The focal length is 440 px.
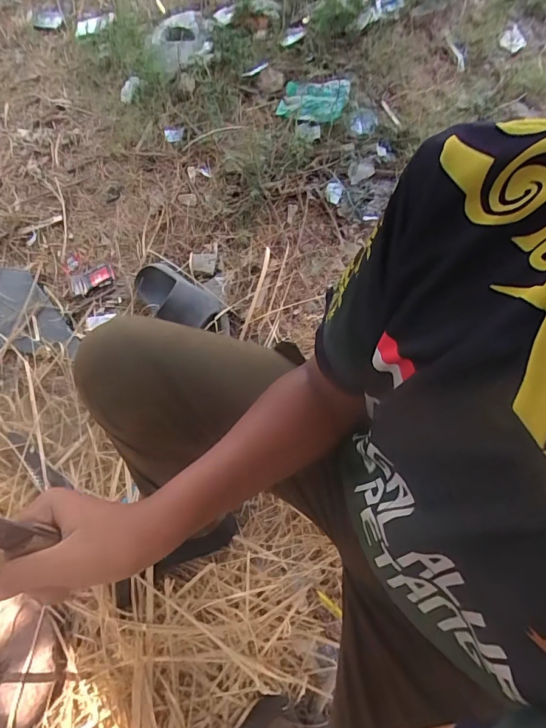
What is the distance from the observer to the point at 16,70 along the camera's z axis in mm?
1217

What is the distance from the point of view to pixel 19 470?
0.85 m

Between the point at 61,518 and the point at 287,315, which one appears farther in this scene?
the point at 287,315

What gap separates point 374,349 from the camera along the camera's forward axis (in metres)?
0.30

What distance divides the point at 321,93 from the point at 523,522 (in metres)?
1.12

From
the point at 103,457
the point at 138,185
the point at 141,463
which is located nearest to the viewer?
the point at 141,463

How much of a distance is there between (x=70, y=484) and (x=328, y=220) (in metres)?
0.77

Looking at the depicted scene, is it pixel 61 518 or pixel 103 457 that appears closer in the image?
pixel 61 518

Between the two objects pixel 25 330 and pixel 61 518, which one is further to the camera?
pixel 25 330

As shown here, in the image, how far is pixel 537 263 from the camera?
21.0cm

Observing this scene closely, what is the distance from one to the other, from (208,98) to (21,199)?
1.727 ft

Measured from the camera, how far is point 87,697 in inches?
27.22

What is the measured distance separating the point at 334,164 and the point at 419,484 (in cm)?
89.6

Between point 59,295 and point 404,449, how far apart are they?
3.105 feet

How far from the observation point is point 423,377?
0.851 ft

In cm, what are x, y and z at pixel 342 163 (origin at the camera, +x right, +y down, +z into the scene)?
(15.8, -45.9, 99.6)

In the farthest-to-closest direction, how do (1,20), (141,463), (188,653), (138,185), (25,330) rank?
1. (1,20)
2. (138,185)
3. (25,330)
4. (188,653)
5. (141,463)

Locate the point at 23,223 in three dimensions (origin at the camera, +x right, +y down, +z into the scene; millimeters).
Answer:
(-606, -342, 1057)

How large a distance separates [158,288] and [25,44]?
91.9 centimetres

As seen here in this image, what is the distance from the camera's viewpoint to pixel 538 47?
104.3 cm

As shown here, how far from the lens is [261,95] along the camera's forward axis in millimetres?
1099

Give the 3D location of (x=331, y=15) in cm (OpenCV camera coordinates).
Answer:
(15.0, -89.4, 111.8)

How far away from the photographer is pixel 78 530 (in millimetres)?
313
